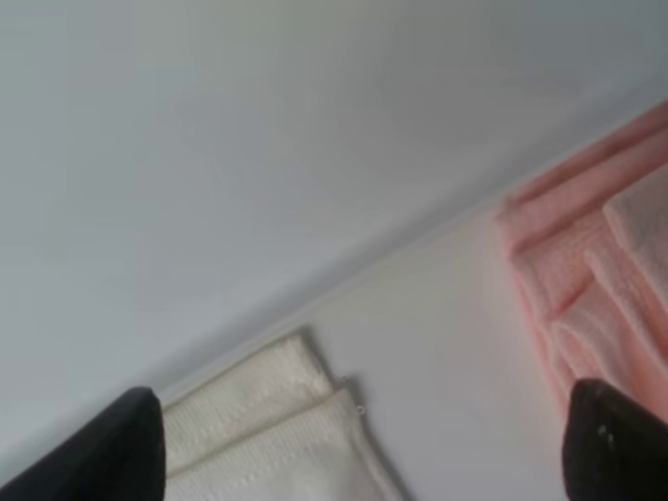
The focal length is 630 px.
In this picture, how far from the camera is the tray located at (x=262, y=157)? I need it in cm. The depth is 19.6 centimeters.
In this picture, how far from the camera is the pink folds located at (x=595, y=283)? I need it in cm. Close to 21.6 centimeters.
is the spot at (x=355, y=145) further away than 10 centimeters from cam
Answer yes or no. Yes.
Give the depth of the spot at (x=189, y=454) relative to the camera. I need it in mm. Approximately 208 millimeters.
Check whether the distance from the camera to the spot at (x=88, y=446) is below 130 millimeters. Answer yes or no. Yes.
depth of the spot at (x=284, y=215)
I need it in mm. About 200 millimeters from the camera.
